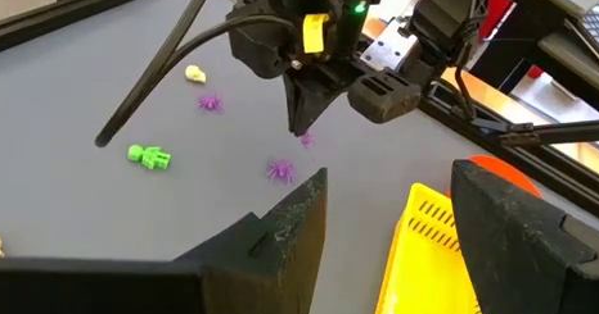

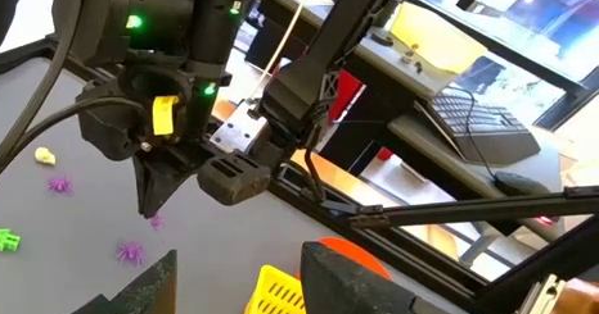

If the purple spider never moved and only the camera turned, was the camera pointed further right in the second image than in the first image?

yes

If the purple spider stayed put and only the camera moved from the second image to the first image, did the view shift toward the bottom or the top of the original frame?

the bottom

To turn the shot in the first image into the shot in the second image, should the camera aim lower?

no

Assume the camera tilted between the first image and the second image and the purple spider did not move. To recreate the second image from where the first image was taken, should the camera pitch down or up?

up

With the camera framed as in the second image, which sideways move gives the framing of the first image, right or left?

left

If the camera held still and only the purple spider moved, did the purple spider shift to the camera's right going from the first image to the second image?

no

